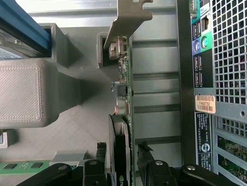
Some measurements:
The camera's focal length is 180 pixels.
* **the gpu at (124, 96) depth estimate (centimetres):** 14.3
* **spatial distance the surface at (105, 75) to the gpu at (124, 96) (centimetres):** 7.7
* **the surface at (25, 144) depth from viewpoint (centimetres):** 20.4
